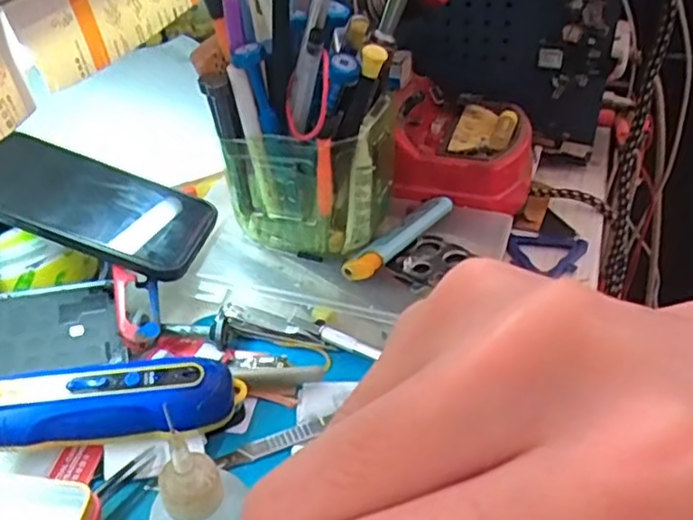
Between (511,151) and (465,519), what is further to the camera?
(511,151)

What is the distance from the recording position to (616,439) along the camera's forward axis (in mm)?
87

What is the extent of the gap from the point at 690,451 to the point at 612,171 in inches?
19.01

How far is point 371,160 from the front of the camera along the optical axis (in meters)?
0.358

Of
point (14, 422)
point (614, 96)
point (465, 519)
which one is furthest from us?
point (614, 96)

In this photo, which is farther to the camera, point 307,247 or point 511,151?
point 511,151

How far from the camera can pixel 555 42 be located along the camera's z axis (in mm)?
440

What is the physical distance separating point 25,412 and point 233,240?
0.179 meters

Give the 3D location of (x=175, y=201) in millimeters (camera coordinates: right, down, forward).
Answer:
(-106, -36, 407)

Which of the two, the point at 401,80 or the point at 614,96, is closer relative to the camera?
the point at 401,80

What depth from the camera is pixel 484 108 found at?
18.33 inches

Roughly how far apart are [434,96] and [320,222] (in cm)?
15.9

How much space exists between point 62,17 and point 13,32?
0.030m

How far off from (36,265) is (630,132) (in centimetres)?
39.5

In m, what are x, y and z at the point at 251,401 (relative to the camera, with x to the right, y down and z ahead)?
(-0.049, 0.072, 0.337)

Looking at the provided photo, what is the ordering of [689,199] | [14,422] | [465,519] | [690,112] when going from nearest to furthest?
1. [465,519]
2. [14,422]
3. [690,112]
4. [689,199]

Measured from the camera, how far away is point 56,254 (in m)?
0.374

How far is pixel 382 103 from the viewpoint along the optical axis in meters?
0.365

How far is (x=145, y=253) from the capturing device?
36.8 cm

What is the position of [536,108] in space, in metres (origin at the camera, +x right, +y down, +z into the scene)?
(0.135, -0.108, 0.484)

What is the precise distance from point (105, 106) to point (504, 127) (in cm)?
33.5

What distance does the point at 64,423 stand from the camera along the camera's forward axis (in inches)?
11.29

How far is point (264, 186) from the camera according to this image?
0.360m
